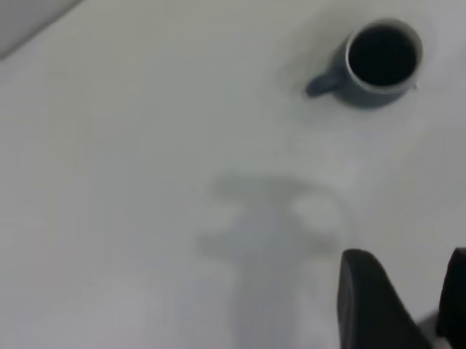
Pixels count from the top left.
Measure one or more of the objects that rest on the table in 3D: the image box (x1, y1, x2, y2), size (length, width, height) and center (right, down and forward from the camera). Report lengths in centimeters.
1. dark gray mug: [306, 18, 423, 108]; [10.9, 8.3, 10.3]; [15.0, -12.8, 50.9] cm

